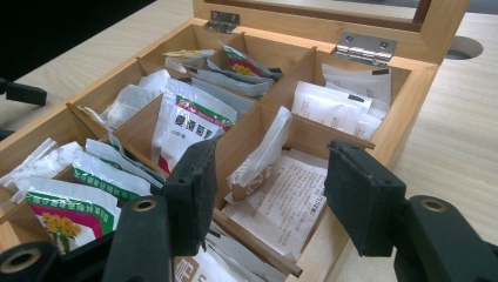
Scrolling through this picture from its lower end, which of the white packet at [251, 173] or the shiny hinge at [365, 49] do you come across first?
The white packet
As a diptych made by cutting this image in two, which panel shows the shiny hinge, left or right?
Right
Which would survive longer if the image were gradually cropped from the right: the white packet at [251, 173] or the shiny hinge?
The white packet
